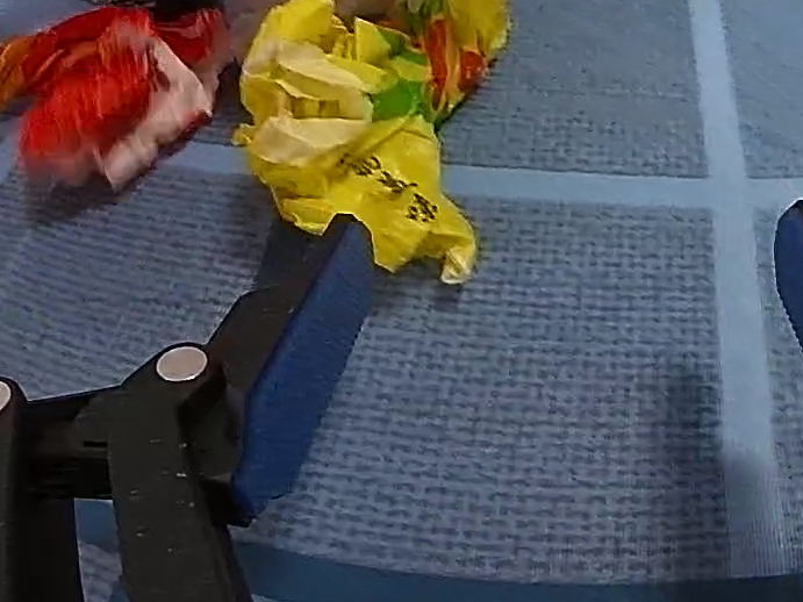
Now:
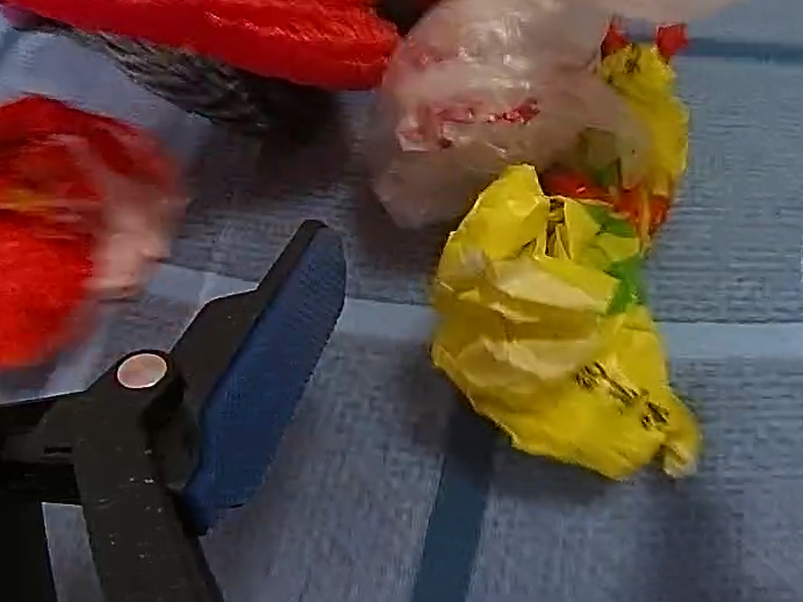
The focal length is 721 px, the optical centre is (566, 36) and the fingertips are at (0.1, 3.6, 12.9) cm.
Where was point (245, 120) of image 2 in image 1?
out of view
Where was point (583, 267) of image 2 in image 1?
[363, 64]
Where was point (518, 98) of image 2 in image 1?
out of view
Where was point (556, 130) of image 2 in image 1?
out of view
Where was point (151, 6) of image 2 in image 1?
out of view
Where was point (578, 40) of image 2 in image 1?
out of view
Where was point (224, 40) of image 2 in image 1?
out of view
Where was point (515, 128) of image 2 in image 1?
out of view
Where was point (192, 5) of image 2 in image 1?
out of view
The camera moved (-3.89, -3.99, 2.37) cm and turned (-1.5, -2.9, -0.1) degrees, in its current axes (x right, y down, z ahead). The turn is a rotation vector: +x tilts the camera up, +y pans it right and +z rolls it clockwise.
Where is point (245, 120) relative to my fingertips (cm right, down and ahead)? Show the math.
In image 1: out of view, so can't triangulate
Depth ≈ 18.3 cm
Right of the camera ≈ -8.8 cm
Down from the camera ≈ 2.3 cm
From the fingertips = (right, down, depth) − fingertips = (-8.8, 2.3, 18.3) − (0.1, 3.6, 12.9) = (-8.9, -1.3, 5.4) cm
Would closing now pinch that exact spot? no
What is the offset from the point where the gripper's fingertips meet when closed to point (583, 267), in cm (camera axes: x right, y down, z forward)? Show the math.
In image 1: (363, 64)
Lens distortion: small
Corrected for the turn = (363, 64) rotated by (1.5, 2.9, 0.1) degrees = (402, 45)
Parallax in y = 45 − 267 = -222 px
Pixels from centre = 45 − 36 = 9 px
Depth = (focal length × move down − pixels from centre × move ahead) / parallax = (721 × (-3.99) − 9 × 2.37) / (-222) = (-2876.79 − 21.33) / (-222) = -2898.12 / (-222) = 13.1 cm
Right of the camera ≈ 0.3 cm
Down from the camera ≈ 4.4 cm
From the fingertips = (right, down, depth) − fingertips = (0.3, 4.4, 13.1) − (0.1, 3.6, 12.9) = (0.2, 0.8, 0.2) cm
Would closing now pinch that exact spot? yes
